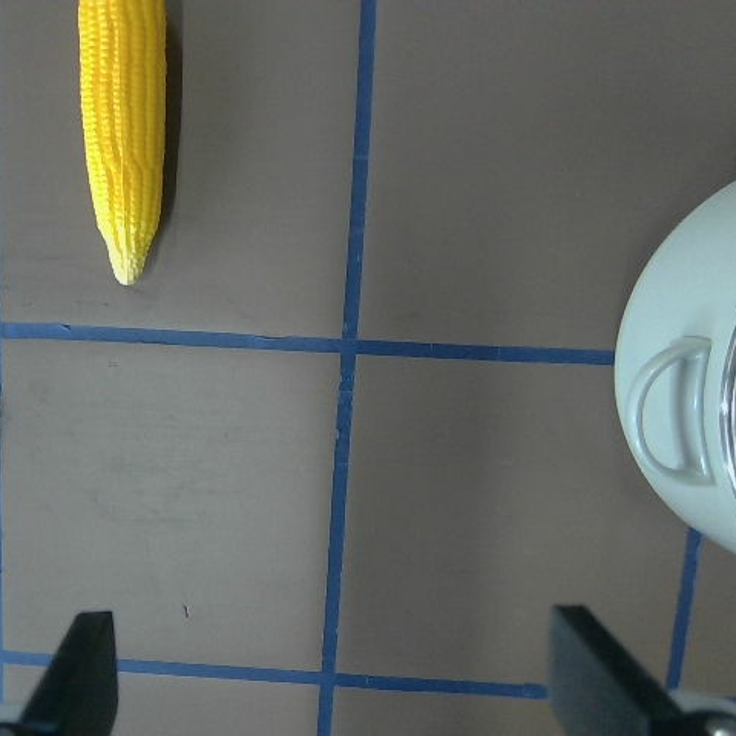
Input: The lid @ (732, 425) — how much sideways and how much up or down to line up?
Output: 20.5 cm right / 1.3 cm up.
